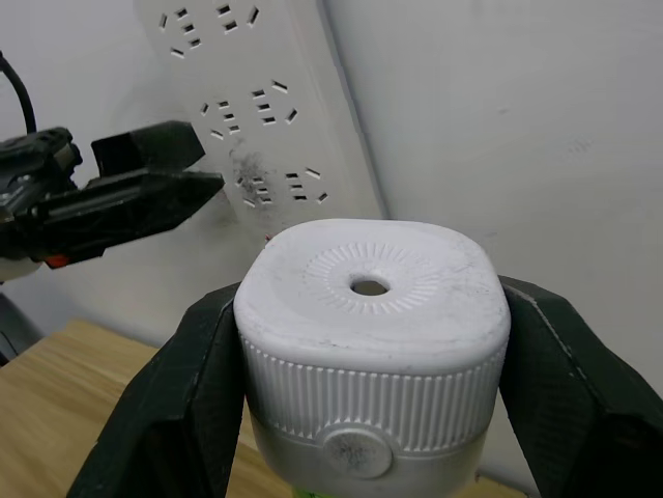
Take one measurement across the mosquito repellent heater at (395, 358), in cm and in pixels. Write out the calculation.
True size ≈ 4.8 cm
Edge pixels: (243, 358), (503, 358)
Size in the image = 503 − 243 = 260 px
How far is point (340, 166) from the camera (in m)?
0.20
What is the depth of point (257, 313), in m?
0.07
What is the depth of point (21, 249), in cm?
17.6
